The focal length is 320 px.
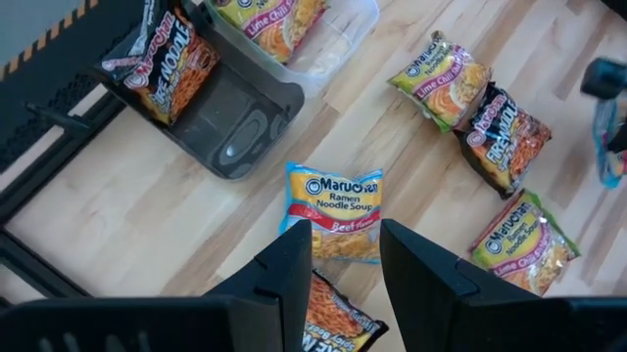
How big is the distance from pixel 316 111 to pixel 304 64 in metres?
0.074

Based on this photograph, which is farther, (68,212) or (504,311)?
(68,212)

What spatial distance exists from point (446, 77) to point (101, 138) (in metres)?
0.461

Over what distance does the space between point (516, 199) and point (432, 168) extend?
12.7cm

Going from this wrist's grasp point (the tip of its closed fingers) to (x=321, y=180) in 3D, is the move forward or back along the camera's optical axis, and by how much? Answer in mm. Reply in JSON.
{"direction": "forward", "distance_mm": 276}

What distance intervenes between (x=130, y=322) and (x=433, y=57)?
484 millimetres

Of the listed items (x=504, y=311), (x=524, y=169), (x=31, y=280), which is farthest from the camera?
(x=524, y=169)

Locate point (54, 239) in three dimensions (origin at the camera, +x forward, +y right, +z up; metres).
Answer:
(0.370, -0.309, -0.071)

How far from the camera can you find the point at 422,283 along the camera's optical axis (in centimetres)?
7.3

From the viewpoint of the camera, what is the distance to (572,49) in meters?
0.534

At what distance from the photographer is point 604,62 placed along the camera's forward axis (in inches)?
14.34

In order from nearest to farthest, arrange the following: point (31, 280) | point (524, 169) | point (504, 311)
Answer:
1. point (504, 311)
2. point (31, 280)
3. point (524, 169)

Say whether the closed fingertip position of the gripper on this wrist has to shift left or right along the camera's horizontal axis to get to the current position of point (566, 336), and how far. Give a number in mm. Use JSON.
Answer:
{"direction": "right", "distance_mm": 19}

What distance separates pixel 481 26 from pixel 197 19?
440mm

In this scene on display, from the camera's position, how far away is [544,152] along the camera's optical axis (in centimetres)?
48.8

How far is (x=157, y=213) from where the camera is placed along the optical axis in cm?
39.3

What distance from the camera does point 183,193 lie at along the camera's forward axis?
0.402m

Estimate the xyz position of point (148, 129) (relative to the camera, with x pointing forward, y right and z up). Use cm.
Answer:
(41.0, -21.8, 6.4)

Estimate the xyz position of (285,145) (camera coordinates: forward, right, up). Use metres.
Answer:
(0.433, -0.041, 0.046)

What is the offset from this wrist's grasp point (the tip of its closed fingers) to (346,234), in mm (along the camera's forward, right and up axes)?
(271, 26, -47)

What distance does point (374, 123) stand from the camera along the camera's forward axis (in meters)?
0.457

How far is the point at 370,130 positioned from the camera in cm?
45.4

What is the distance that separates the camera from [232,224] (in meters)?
0.403

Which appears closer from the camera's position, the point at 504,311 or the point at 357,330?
the point at 504,311

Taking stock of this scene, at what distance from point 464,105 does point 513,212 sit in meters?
0.164

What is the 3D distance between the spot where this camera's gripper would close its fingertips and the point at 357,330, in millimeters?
292
